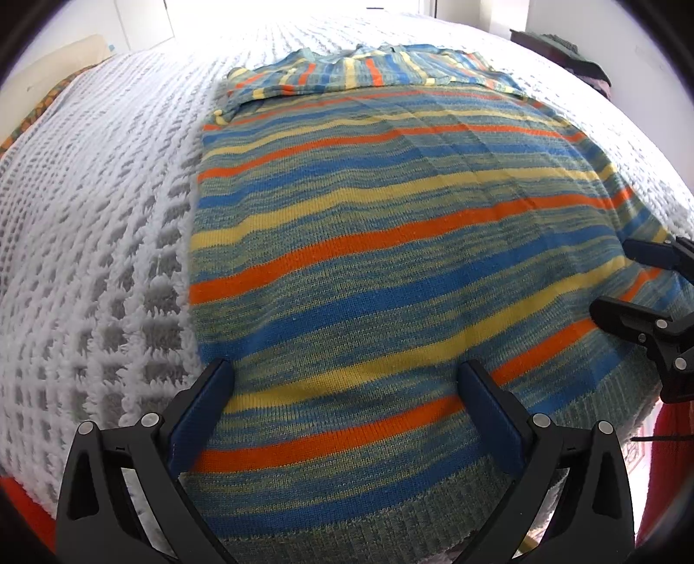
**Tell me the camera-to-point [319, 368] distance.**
11.3 cm

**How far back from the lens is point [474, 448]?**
9.1 cm

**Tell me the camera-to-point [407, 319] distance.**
12.2 cm

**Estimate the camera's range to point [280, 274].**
13.3 cm

